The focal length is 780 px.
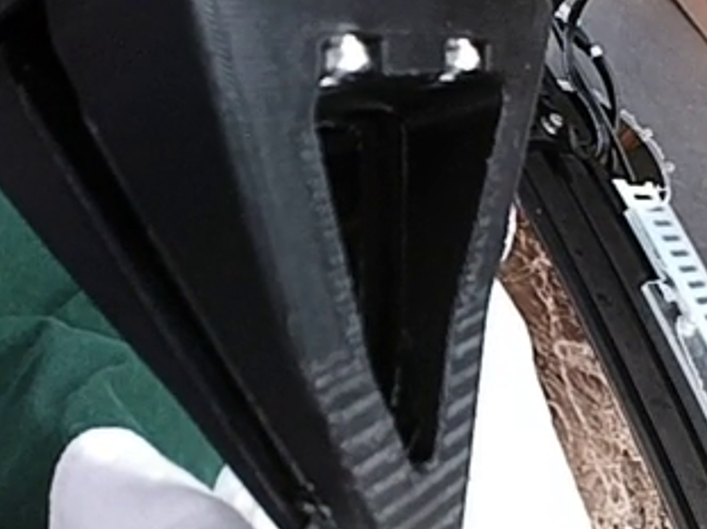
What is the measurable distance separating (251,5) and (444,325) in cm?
5.0

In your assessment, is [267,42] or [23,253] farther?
[23,253]

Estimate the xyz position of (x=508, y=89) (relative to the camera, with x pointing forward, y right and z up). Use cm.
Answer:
(9.5, 2.0, 2.2)

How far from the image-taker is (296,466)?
3.27 inches

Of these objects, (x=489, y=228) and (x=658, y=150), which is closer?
(x=489, y=228)

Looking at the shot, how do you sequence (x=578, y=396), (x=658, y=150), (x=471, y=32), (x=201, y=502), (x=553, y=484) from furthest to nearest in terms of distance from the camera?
(x=658, y=150)
(x=578, y=396)
(x=553, y=484)
(x=201, y=502)
(x=471, y=32)

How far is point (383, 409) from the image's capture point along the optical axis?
0.09 meters

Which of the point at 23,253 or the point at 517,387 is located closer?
the point at 23,253

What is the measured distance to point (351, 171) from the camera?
107mm

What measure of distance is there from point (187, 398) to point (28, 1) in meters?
0.05

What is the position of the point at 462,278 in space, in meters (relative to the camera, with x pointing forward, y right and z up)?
(0.096, 0.014, -0.002)

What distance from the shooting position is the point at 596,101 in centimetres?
45.3

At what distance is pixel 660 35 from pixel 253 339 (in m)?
0.66

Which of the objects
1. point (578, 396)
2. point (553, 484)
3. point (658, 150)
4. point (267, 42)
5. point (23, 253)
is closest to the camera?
point (267, 42)

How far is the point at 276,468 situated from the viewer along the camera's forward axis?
0.09 meters

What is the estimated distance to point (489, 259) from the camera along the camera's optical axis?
0.325 ft

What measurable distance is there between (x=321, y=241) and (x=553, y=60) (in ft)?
1.51

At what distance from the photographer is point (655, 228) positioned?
1.452ft

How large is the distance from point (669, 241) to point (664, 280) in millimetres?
36

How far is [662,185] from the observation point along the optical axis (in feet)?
1.56

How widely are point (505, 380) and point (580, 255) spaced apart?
11.0cm

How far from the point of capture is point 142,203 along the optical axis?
0.07 meters

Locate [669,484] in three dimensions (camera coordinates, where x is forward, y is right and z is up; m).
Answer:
(0.330, 0.146, -0.101)
